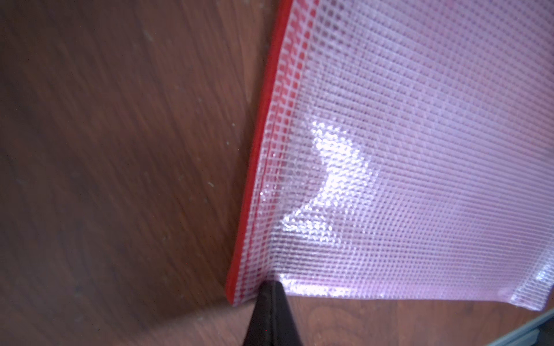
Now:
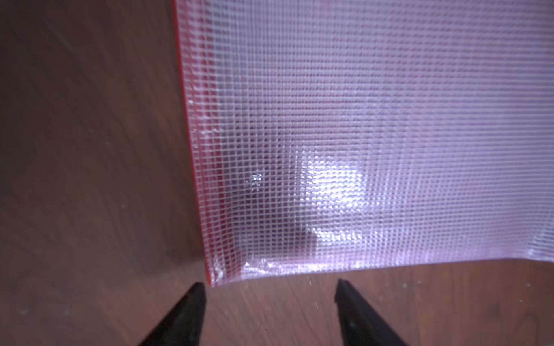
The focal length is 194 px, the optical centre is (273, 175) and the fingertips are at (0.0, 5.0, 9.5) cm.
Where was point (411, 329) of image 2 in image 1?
[391, 337]
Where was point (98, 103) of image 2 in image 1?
out of view
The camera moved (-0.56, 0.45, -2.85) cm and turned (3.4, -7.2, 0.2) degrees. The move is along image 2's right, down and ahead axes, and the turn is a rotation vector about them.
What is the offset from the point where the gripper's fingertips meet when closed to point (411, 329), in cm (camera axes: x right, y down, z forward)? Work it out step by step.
Same point in image 1: (391, 337)
Lens distortion: small
Without the rotation = (391, 337) rotated by (-3.4, 7.2, -0.2) degrees = (436, 374)
Shift in y = 374 - 329 = 45 px
Pixels from centre = 374 - 175 = 199 px
Depth = (focal length * move down - pixels from centre * move ahead) / shift = (194 * 0.45 - 199 * (-2.85)) / 45 = (87.3 - (-567.15)) / 45 = 654.45 / 45 = 14.5 cm
Right of the camera ~ 10.3 cm
Down from the camera ~ 10.9 cm
Offset = (right, down, depth) - fingertips = (10.3, 10.9, 14.5) - (0.0, 5.0, 9.5) = (10.3, 5.9, 5.0) cm
If I closed now, would that point be between the fingertips? no
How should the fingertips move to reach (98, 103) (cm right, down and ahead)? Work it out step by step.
Same point in image 1: out of view, so can't triangulate
Depth by eye ~ 8.8 cm
Right of the camera ~ -8.0 cm
Down from the camera ~ -3.1 cm
Offset = (right, down, depth) - fingertips = (-8.0, -3.1, 8.8) - (0.0, 5.0, 9.5) = (-8.0, -8.1, -0.7) cm
If I closed now, would that point be between the fingertips? no
